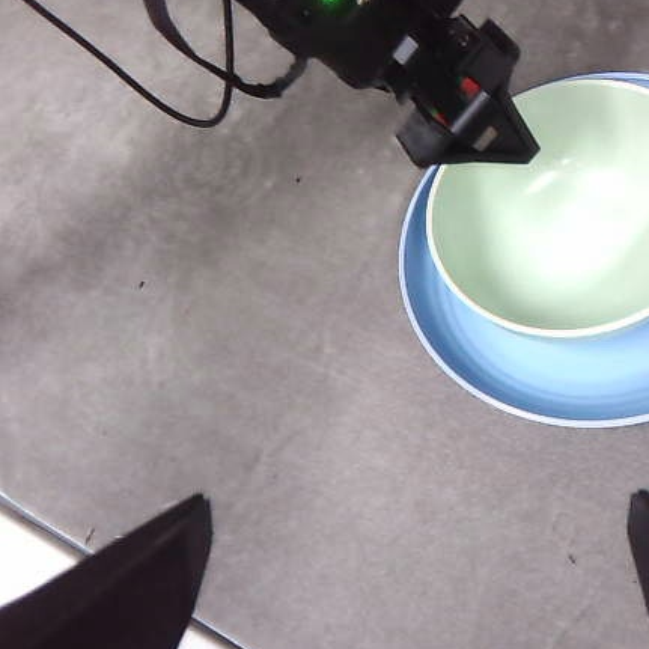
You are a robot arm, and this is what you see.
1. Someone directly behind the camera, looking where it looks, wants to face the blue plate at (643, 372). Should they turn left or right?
right
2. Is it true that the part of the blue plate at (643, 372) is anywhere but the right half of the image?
no
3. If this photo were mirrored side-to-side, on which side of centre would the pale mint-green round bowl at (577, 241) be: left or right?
left
